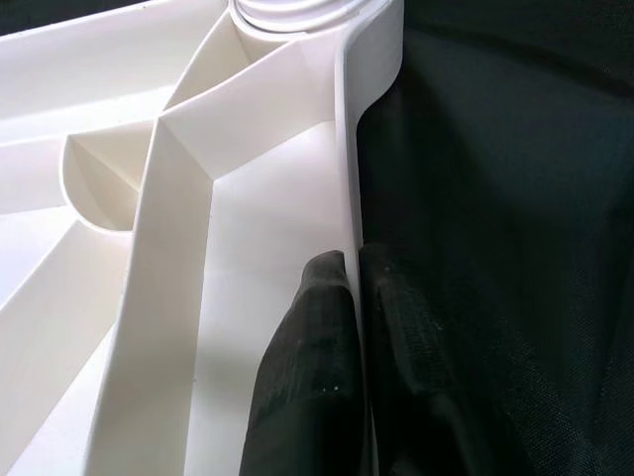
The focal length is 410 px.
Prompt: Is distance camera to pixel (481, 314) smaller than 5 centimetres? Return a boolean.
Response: false

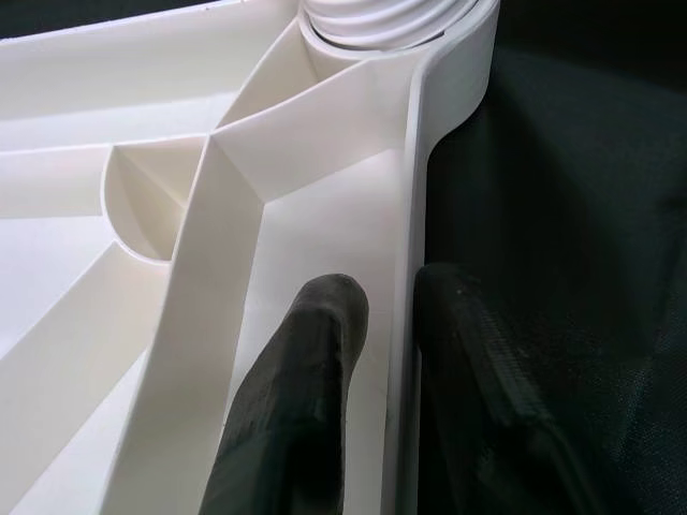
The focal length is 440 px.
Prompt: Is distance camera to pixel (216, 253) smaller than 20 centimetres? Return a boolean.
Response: true

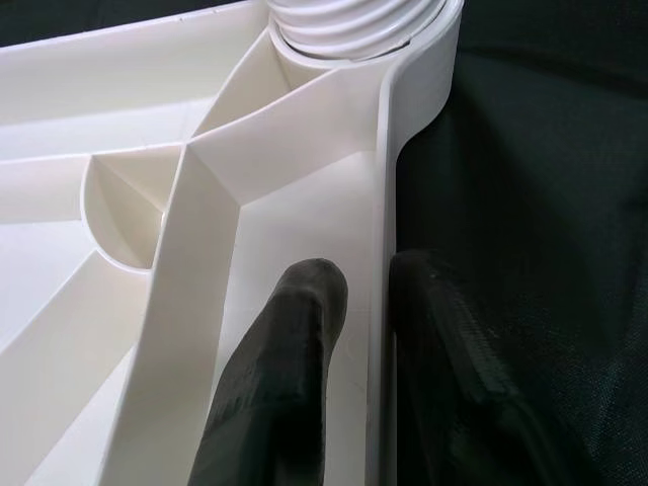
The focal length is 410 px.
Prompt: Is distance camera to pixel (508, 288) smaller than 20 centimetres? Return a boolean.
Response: true

